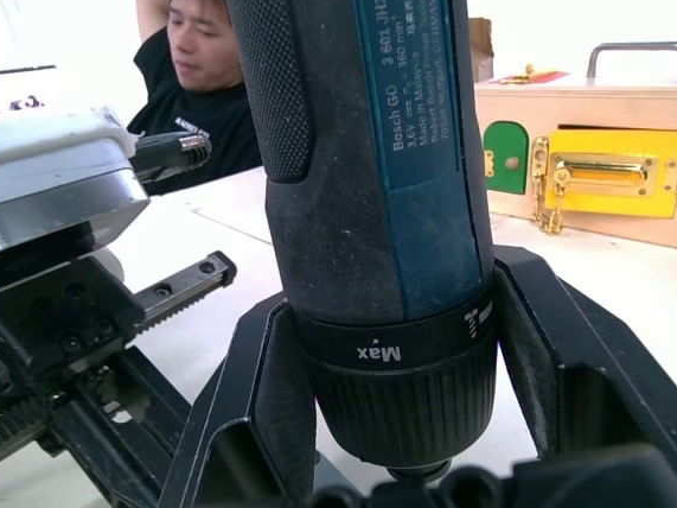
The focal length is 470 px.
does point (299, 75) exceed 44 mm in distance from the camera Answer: Yes
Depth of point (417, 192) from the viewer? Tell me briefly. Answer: About 69 mm from the camera.
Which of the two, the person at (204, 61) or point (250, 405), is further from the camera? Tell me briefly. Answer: Looks like the person at (204, 61).
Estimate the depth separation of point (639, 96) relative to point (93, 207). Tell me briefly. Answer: 253 mm.
